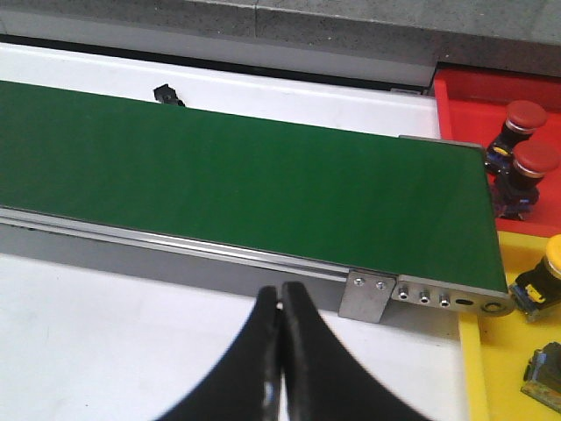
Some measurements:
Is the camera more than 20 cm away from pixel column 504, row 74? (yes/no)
yes

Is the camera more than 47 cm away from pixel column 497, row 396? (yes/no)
no

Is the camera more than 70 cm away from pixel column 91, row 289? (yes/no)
no

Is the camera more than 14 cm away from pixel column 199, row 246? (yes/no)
yes

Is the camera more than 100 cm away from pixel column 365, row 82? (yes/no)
no

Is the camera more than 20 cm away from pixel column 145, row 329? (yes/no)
yes

